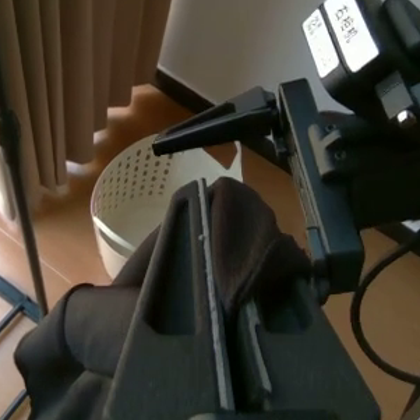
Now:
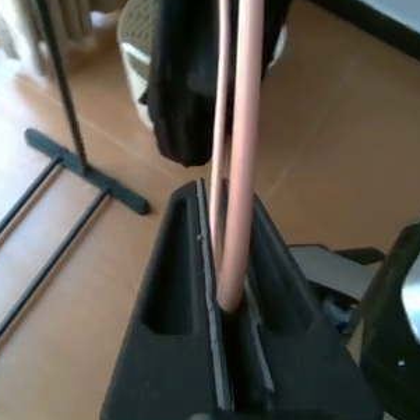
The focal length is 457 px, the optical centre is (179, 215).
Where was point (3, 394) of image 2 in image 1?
out of view
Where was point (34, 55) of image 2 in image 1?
[7, 202]
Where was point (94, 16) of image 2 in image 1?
[69, 164]
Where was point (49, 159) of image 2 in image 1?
[10, 307]
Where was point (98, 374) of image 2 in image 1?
out of view
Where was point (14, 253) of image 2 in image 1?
out of view
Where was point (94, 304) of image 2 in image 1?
out of view
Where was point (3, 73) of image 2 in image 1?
out of view
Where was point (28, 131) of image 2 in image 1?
out of view
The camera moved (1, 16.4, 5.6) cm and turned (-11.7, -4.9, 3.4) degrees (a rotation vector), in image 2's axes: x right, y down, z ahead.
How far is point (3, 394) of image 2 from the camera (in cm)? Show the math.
Same point in image 1: out of view, so can't triangulate
Depth ≈ 105.2 cm
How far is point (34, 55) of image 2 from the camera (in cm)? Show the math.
Same point in image 1: (7, 202)
Lens distortion: small
With the camera's turn undone = (7, 202) rotated by (11.7, 4.9, -3.4) degrees = (44, 118)
Disparity in y = 118 − 55 = 63 px
Pixels from centre = 118 − 215 = -97 px
Depth = (focal length × move down − pixels from centre × move ahead) ÷ disparity = (457 × 16.4 − (-97) × 5.6) ÷ 63 = (7494.8 − (-543.2)) ÷ 63 = 8038 ÷ 63 = 127.6 cm
